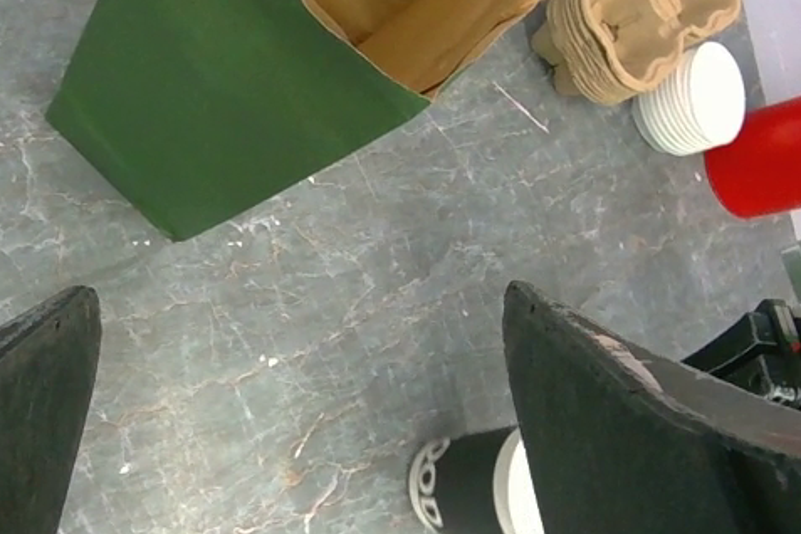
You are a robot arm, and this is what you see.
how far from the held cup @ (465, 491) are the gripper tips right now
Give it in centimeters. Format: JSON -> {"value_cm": 33.2}
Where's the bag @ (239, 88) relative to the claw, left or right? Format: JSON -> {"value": "left"}
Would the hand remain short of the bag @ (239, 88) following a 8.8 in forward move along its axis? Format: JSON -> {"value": false}
